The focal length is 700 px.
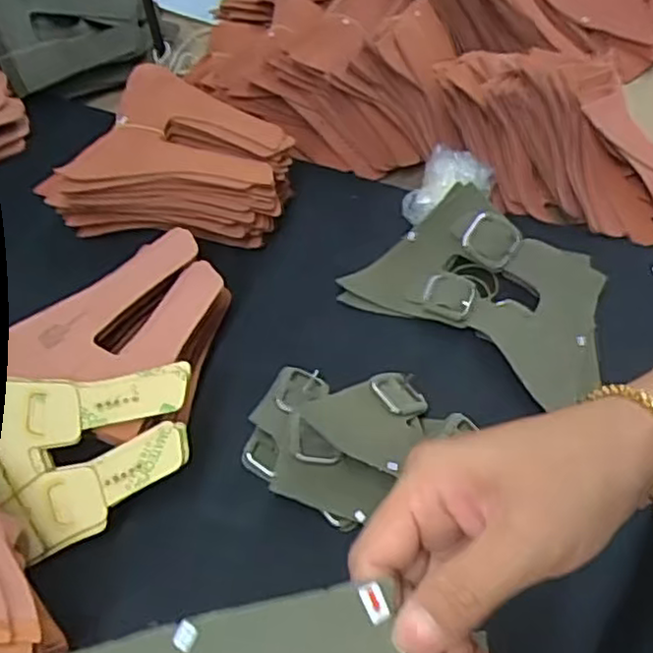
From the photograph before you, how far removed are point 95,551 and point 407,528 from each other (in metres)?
0.383

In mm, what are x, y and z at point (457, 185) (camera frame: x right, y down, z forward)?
(120, -129, 636)

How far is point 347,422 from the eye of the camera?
542 millimetres

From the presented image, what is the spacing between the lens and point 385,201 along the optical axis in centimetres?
68.6

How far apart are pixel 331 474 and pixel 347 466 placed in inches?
0.55

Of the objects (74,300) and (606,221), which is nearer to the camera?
(74,300)

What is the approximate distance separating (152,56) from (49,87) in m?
0.117

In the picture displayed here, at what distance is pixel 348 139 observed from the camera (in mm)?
722

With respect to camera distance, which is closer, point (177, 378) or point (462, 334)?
point (177, 378)

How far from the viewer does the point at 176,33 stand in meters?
0.858

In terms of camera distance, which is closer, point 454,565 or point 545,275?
point 454,565

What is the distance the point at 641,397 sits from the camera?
25.2 centimetres

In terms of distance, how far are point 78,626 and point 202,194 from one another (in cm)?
36.6

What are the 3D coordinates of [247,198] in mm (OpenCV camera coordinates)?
(-72, -116, 629)

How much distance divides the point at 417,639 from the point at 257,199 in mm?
467

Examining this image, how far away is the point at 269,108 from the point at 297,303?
0.227m

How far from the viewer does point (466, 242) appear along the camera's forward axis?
0.628 m

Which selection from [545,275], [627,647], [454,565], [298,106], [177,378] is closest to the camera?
[454,565]

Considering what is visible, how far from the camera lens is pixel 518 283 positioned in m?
0.638

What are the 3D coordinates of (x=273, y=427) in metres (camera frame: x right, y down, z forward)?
(-0.042, 0.080, 0.553)

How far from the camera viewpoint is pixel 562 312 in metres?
0.627

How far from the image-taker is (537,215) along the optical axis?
72.5 centimetres

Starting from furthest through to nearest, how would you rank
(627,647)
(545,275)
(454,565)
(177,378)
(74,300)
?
(545,275), (74,300), (177,378), (627,647), (454,565)
